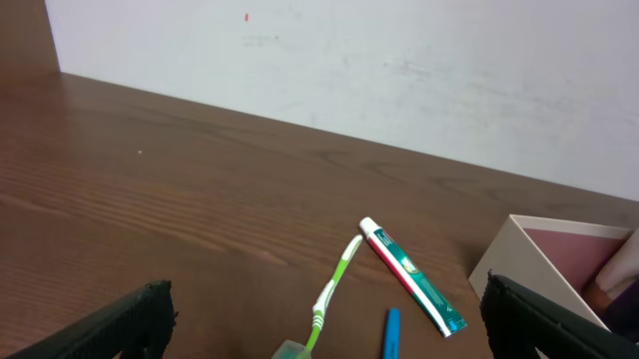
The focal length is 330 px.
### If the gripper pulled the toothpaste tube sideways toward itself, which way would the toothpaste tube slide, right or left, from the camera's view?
left

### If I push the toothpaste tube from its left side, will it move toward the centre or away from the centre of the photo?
away from the centre

